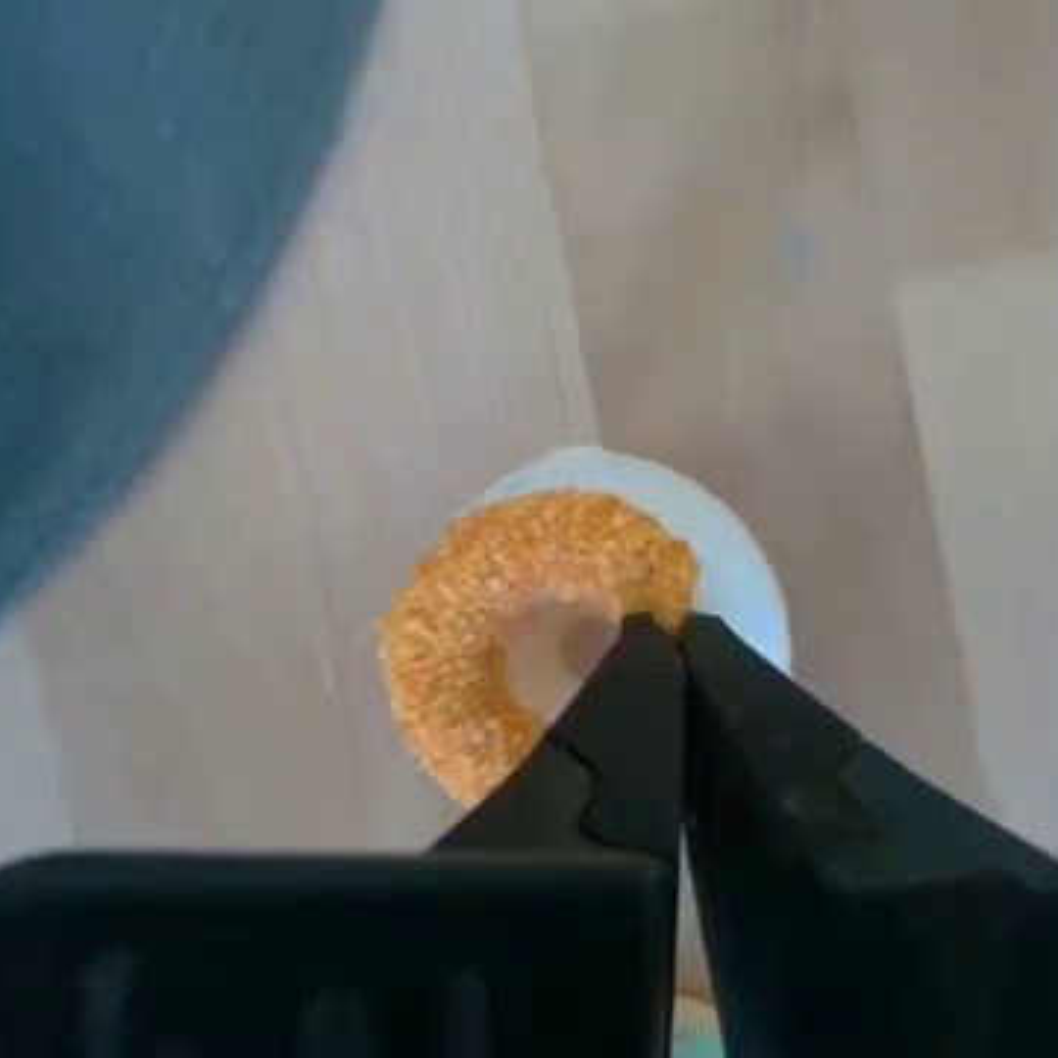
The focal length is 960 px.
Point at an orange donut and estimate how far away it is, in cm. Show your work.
Position in the image: (562, 545)
Endpoints: (398, 720), (639, 513)
Span in the image = sqrt((639 - 398)^2 + (720 - 513)^2) = 318 px
Actual span ≈ 4.1 cm
Distance from the camera = focal length * actual span / span in the image = 960 * 4.1 / 318 = 12.4 cm
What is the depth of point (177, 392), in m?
0.15
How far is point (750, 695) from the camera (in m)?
0.09
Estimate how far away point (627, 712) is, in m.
0.08
